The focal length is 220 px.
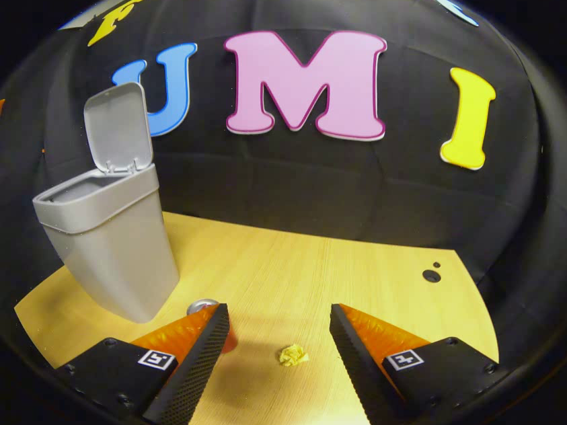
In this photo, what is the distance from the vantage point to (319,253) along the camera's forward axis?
573 mm

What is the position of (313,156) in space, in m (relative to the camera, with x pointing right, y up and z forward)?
(0.073, 0.152, 0.495)

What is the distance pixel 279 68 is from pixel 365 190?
1.303 feet

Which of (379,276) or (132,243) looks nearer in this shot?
(132,243)

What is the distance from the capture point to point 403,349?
0.236 ft

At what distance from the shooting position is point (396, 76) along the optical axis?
33.8cm

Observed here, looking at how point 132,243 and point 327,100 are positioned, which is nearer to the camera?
point 132,243

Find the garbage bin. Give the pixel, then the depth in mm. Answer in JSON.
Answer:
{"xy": [107, 245], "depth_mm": 232}

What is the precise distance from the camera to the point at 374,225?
58.0 centimetres

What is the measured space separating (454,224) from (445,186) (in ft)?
0.534

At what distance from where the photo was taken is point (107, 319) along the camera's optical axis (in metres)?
0.294

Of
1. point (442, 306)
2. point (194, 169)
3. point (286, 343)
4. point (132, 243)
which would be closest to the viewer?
point (132, 243)

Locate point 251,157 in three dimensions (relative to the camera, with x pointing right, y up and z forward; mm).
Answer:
(-79, 158, 526)

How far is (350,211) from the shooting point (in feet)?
1.864

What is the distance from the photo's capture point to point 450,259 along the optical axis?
52.8 cm

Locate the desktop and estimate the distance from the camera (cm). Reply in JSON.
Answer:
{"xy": [309, 265], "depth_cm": 52.9}

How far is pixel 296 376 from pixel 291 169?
0.506 meters

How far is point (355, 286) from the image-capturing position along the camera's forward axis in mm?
462

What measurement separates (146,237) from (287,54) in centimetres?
51.8
